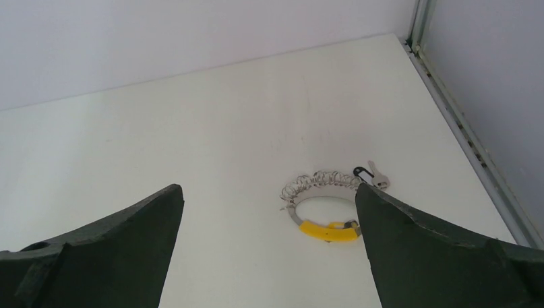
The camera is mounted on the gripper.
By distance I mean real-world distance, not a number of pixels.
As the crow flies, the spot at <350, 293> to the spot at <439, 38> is 51.0 centimeters.
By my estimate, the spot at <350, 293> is 36.5 centimeters from the camera.
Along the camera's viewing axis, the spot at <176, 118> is 61.0 centimeters out.
